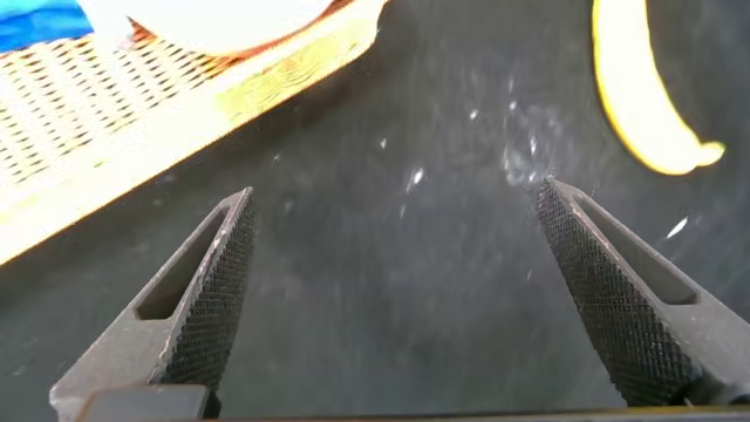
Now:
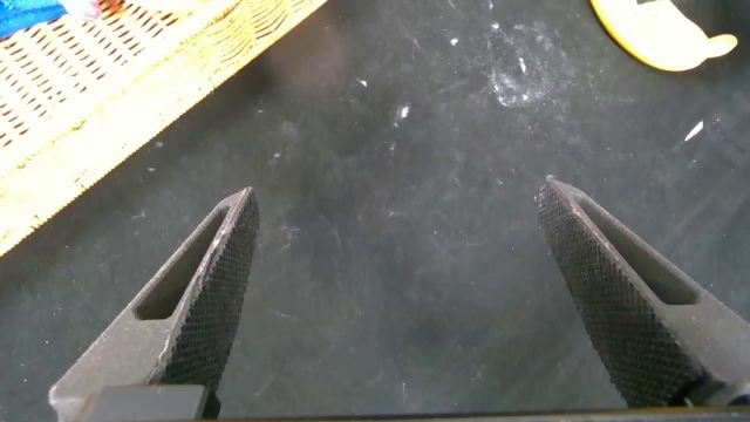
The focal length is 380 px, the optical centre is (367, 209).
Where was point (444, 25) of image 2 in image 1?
[466, 97]
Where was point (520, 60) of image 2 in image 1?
[532, 140]
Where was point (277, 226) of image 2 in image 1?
[278, 276]
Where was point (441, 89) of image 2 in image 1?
[455, 159]
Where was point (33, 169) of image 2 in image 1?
[41, 200]
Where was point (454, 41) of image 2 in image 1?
[473, 114]
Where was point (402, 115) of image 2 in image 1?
[415, 179]
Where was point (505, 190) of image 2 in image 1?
[504, 265]
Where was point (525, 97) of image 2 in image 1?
[532, 177]
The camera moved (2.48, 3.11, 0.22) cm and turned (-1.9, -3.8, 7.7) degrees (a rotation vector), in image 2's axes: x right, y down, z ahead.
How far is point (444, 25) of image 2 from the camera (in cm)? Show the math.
Match in image 1: (466, 97)
Lens distortion: small
Corrected for the turn = (466, 97) rotated by (1.9, 3.8, -7.7) degrees = (477, 67)
Disparity in y = 67 - 25 = 42 px
Pixels from centre = 67 - 209 = -142 px
Depth = (focal length * move down - pixels from centre * move ahead) / disparity = (380 * 3.11 - (-142) * 0.22) / 42 = (1181.8 - (-31.24)) / 42 = 1213.04 / 42 = 28.9 cm
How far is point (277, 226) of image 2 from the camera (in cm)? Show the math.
Match in image 1: (278, 276)
Lens distortion: small
Corrected for the turn = (278, 276) rotated by (1.9, 3.8, -7.7) degrees = (313, 272)
Disparity in y = 272 - 226 = 46 px
Pixels from centre = 272 - 209 = 63 px
Depth = (focal length * move down - pixels from centre * move ahead) / disparity = (380 * 3.11 - 63 * 0.22) / 46 = (1181.8 - 13.86) / 46 = 1167.94 / 46 = 25.4 cm
